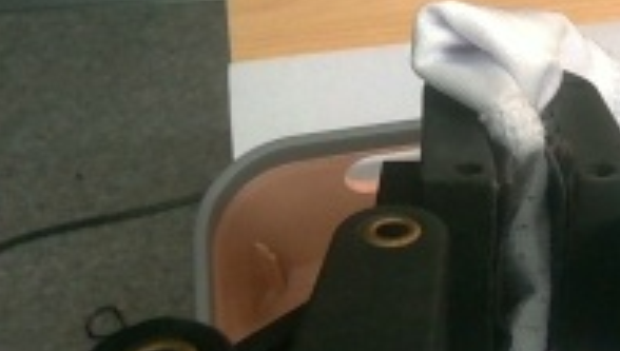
**Report the depth difference of the surface at [260, 194] with respect to the surface at [463, 58]. A rough figure will do.**
0.17 m

**Which sits in front relative to the camera, the surface at [36, 333] or the surface at [175, 7]?**
the surface at [36, 333]

**Depth to the surface at [223, 314], please. A rough figure will do.**
0.24 m

**Can you tell how far the surface at [216, 67] is from the camera? A rough figure will do.**
1.25 m

